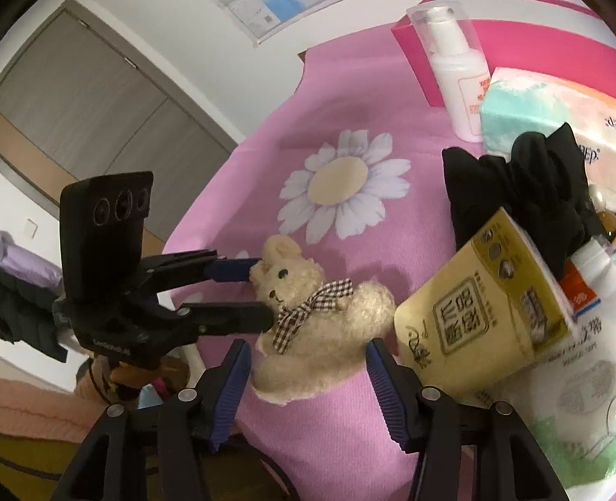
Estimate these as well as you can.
which one is more distant point column 349, row 449 or point column 221, row 61
(A) point column 221, row 61
(B) point column 349, row 449

A

Is the separation between point column 356, row 439 and the camera under 20cm?
(A) Yes
(B) No

A

Looking at this photo, is point column 302, row 432 farther from the camera than point column 274, row 224?
(A) Yes
(B) No

B

I want to know how far point column 462, row 217 is from the camera.
(A) 12.1cm
(B) 20.8cm

A

Depth to point column 333, row 441, please.
(A) 11.3cm
(B) 40.9cm
(C) 21.5cm

A

